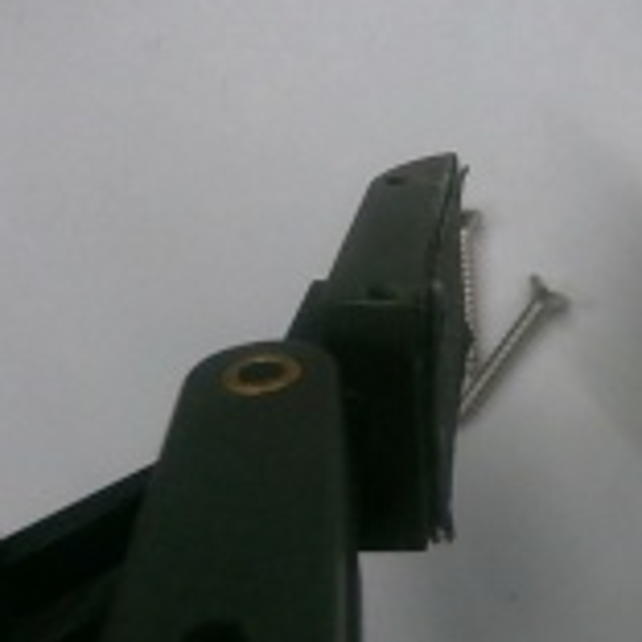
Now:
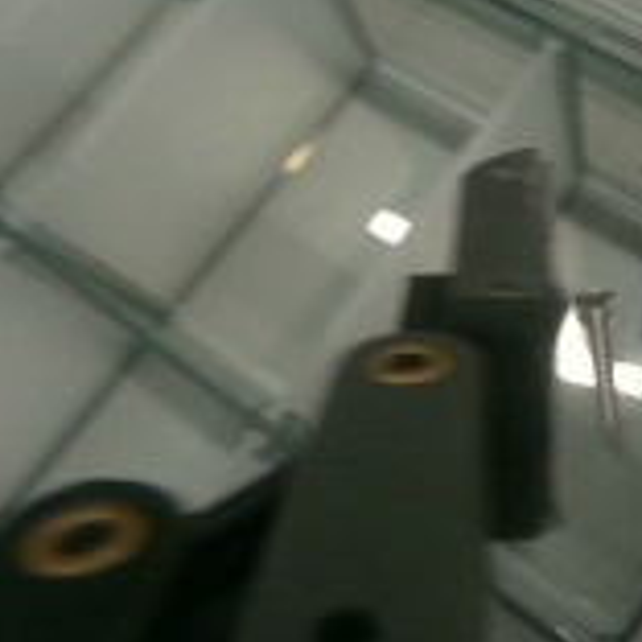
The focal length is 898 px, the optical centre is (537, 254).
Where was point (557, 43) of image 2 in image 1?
out of view
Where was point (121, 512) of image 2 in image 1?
on the gripper
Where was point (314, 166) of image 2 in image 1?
out of view
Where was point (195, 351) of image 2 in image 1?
out of view
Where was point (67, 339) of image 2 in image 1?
out of view
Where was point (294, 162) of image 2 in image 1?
out of view
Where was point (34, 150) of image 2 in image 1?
out of view
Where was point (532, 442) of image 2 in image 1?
on the gripper
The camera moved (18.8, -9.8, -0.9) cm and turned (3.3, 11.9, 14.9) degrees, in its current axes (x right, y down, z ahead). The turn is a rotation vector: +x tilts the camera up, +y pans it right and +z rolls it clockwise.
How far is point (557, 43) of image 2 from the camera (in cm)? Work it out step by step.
Match in image 1: out of view, so can't triangulate
Depth: about 12.2 cm
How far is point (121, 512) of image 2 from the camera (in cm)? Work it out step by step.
Match in image 1: it moves with the camera, so can't triangulate
Depth: about 5.8 cm
